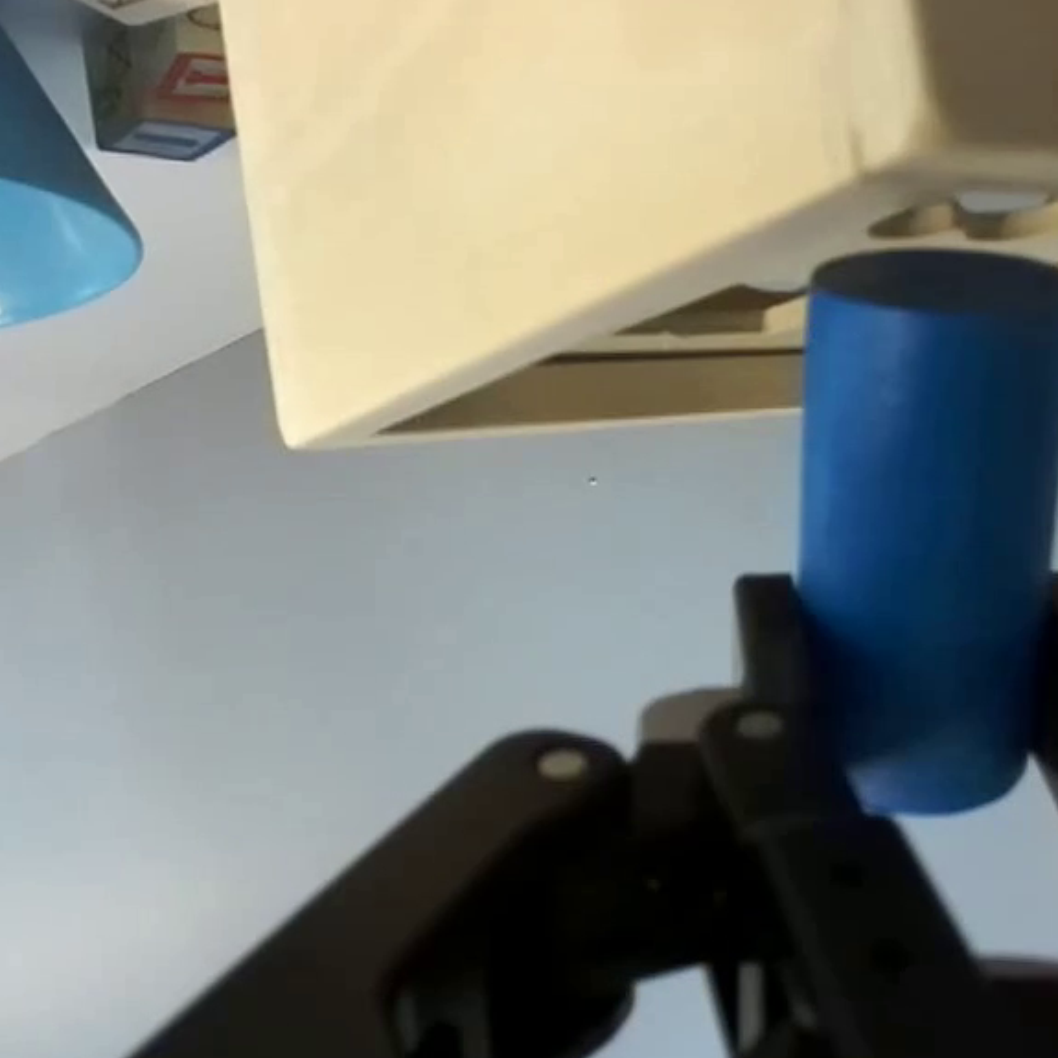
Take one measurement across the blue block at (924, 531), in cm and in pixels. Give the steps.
Real size ≈ 2.8 cm
Opposite edges: (798, 521), (1053, 542)
Apparent size = sqrt((1053 - 798)^2 + (542 - 521)^2) = 256 px
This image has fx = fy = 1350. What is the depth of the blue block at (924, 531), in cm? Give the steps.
Depth = focal length * real size / apparent size = 1350 * 2.8 / 256 = 14.8 cm
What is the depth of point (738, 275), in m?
0.13
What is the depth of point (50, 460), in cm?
95.2
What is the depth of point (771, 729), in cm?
12.6
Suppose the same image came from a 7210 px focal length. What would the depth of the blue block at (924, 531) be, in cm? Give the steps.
Depth = focal length * real size / apparent size = 7210 * 2.8 / 256 = 78.9 cm
